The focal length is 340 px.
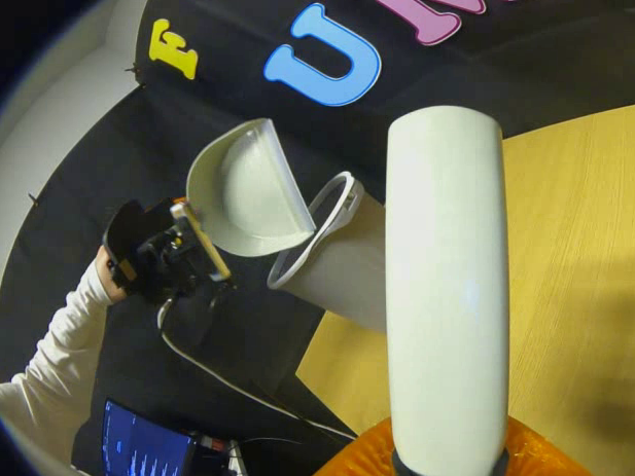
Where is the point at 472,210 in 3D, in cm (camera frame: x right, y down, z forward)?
(4.1, -1.0, 8.5)

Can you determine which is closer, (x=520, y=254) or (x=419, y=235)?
(x=419, y=235)

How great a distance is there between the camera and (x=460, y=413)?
7.4 cm

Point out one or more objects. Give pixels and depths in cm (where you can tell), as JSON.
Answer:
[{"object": "white sleeve", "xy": [57, 364]}, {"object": "broom", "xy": [446, 292], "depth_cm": 8.2}, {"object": "dustpan", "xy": [247, 194]}, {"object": "bin", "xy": [334, 256]}]

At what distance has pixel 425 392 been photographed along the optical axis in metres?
0.080

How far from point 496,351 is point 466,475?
0.152ft

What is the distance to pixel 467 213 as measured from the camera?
0.085 meters

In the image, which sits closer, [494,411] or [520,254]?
[494,411]

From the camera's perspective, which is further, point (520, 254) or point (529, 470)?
point (520, 254)

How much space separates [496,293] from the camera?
80 millimetres

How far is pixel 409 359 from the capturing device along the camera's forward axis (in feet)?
0.281

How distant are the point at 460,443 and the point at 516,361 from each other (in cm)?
34.0

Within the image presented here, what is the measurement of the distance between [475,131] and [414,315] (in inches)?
2.58

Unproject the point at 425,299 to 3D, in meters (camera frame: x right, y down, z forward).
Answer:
(0.029, 0.018, 0.085)

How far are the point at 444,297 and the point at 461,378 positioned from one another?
0.026m

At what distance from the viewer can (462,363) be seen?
0.254 ft

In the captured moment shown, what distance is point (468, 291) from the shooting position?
0.080 metres

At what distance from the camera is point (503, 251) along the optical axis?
84 mm
